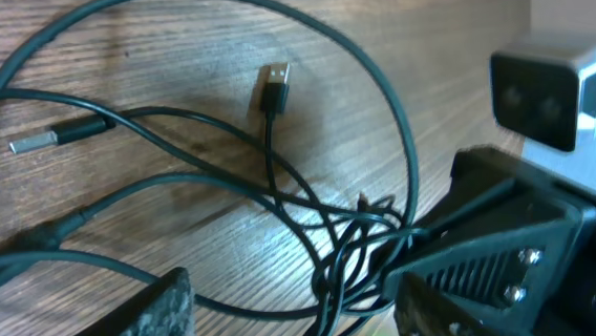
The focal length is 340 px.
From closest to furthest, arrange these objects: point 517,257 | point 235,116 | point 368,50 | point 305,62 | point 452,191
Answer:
point 517,257, point 452,191, point 235,116, point 305,62, point 368,50

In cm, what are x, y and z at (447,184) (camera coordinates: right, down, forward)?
(17.2, 1.9, 39.0)

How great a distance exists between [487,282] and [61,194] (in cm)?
17.7

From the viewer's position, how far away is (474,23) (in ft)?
1.353

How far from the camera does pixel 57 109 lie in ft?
0.423

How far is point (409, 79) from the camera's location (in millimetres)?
312

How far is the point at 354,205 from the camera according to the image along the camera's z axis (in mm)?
267

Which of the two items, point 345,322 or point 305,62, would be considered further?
point 345,322

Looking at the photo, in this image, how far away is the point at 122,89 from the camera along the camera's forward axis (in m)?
0.144

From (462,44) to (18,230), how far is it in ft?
1.406

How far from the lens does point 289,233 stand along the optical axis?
22.0cm

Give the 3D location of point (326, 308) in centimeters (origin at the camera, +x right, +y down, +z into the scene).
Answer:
(1.1, 5.4, 13.1)

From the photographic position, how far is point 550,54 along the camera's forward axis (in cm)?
13.0

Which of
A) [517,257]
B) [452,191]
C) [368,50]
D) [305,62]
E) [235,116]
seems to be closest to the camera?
[517,257]

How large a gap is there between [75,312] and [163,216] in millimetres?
51

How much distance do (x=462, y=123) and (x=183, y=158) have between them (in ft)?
1.169

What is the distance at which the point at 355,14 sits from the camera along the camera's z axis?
0.249m

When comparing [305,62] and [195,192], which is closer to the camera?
[195,192]

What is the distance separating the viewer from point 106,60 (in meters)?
0.139

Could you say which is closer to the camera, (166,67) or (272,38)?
(166,67)

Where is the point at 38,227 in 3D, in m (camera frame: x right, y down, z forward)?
(-0.098, 0.022, 0.128)

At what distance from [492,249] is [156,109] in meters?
0.154

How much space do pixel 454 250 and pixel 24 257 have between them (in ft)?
0.527
